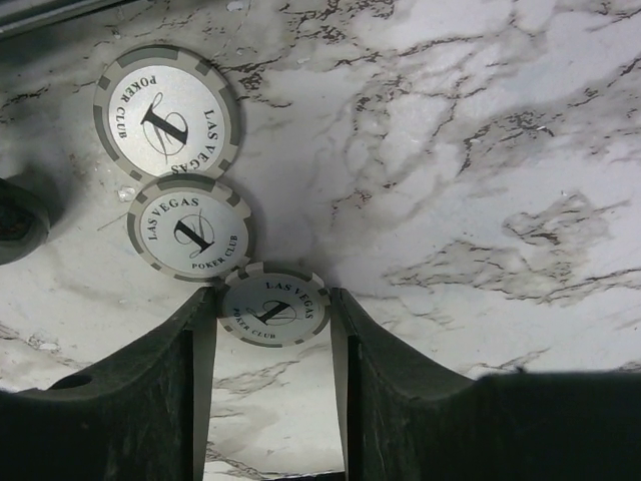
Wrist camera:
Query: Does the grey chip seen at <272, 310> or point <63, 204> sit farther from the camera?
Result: grey chip seen at <272, 310>
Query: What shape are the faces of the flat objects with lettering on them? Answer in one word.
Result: Round
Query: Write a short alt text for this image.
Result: A black gripper closes around one of three poker chips on a marble-patterned surface.
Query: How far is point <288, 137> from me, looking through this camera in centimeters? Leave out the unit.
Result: 12.2
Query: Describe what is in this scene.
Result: Three grey and white poker chips printed with "Las Vegas Poker Club" are on a white marble-patterned surface with dark veins. A black gripper reaches in from the bottom, with its two fingers on either side of one chip. Part of a dark rounded object shows at the left edge.
